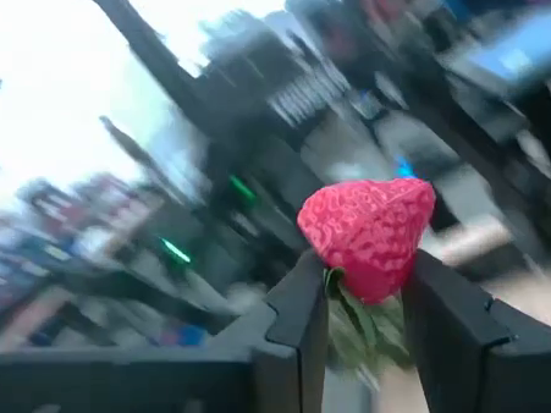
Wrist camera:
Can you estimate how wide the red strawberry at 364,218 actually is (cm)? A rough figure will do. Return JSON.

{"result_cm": 3}

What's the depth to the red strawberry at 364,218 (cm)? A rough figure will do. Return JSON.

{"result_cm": 10}

